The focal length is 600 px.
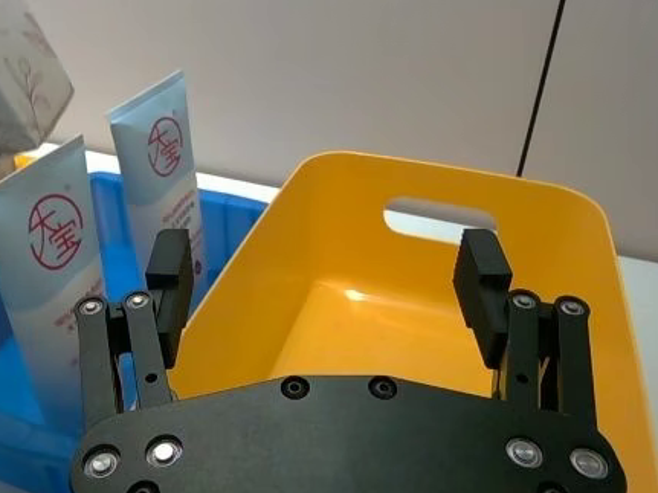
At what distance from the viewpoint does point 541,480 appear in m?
0.11

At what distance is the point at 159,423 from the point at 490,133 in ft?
1.49

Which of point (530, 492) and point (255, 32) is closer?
point (530, 492)

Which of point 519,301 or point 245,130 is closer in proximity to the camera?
point 519,301

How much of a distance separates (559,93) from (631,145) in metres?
0.07

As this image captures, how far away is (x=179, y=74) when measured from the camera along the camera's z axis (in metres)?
0.35

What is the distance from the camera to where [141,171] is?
33.7cm

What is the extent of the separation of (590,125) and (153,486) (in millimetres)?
475

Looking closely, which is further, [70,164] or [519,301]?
[70,164]

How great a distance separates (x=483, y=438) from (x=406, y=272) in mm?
337

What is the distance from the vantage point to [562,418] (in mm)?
120

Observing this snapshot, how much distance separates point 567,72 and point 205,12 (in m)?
0.30

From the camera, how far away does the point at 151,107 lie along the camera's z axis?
0.33 m

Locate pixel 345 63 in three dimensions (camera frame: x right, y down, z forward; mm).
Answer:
(14, -157, 512)

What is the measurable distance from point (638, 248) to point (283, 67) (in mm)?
346

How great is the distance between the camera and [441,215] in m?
0.57

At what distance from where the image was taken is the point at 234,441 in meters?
0.11

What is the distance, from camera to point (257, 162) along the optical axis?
587mm

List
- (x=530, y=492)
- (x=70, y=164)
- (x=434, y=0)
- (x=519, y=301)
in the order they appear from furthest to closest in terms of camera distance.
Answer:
(x=434, y=0)
(x=70, y=164)
(x=519, y=301)
(x=530, y=492)

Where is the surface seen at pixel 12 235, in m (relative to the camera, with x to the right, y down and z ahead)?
(-0.144, -0.005, 0.262)

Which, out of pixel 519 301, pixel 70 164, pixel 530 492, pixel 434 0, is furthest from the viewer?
pixel 434 0

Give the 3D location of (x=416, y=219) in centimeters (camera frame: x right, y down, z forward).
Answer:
(8.1, -2.6, 57.2)

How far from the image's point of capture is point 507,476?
0.360 feet
